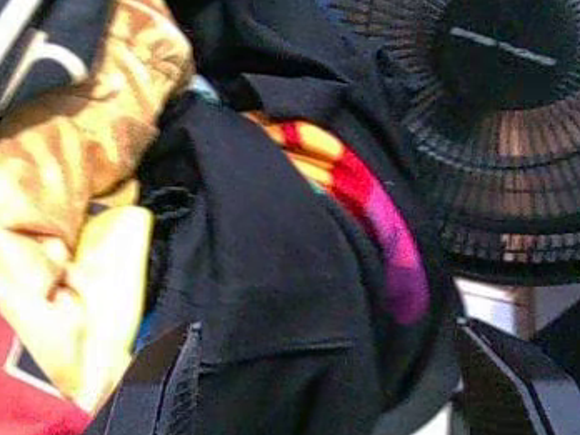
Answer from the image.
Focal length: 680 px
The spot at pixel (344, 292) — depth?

about 247 mm

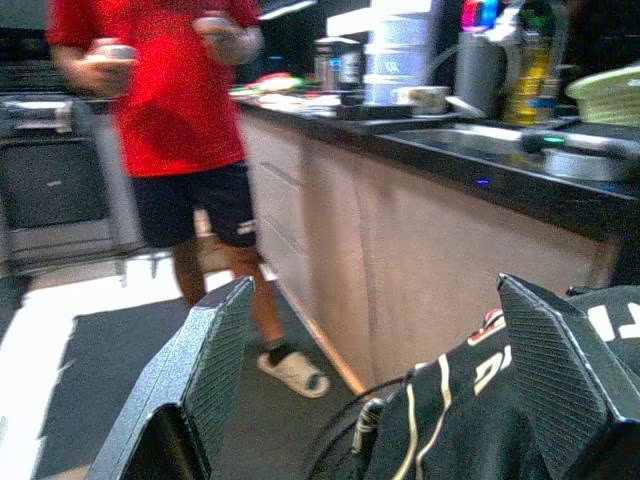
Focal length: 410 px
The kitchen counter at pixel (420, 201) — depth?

about 788 mm

